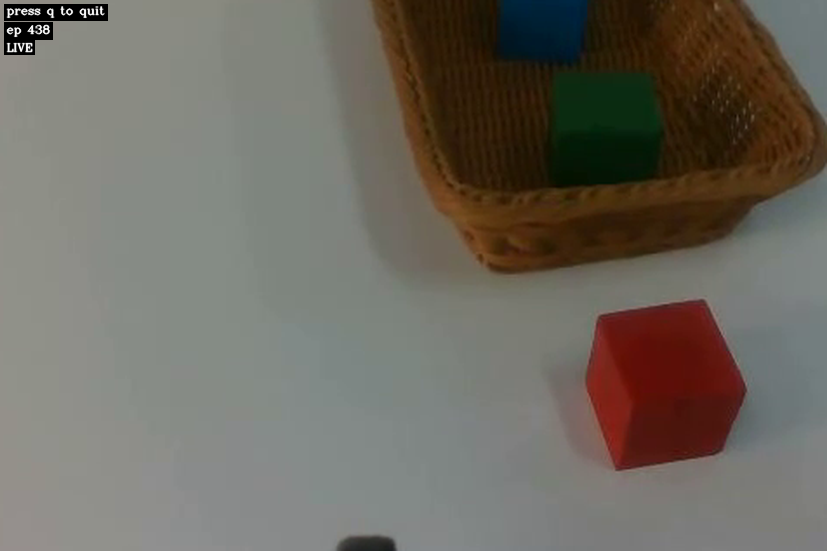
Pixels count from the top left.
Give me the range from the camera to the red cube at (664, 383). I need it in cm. That's 43.2 centimetres.
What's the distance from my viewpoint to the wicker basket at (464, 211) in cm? The wicker basket at (464, 211) sits about 47.4 centimetres away.
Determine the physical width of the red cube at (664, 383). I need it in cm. I'd put it at 6.8 centimetres.
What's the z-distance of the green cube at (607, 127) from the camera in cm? I'd say 51.1 centimetres.
